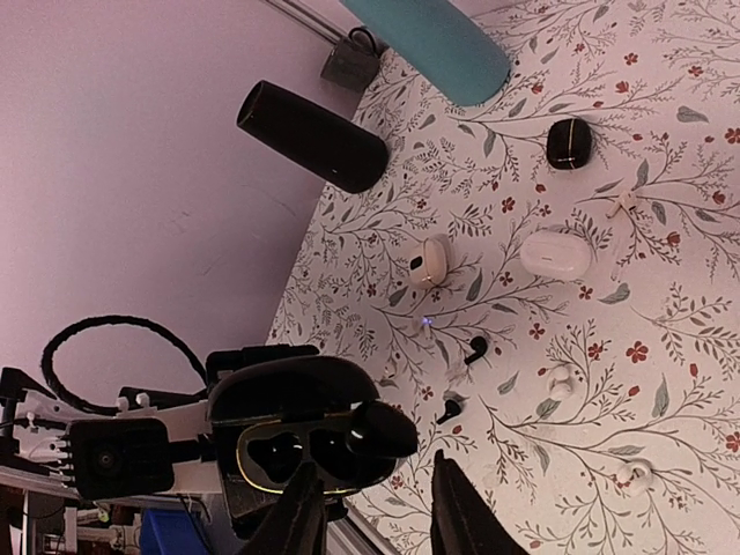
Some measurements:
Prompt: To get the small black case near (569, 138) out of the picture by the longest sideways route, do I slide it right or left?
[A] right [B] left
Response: [B] left

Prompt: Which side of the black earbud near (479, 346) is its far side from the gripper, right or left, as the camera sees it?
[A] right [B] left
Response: [A] right

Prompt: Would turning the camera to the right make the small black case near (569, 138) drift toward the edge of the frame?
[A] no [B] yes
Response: [A] no

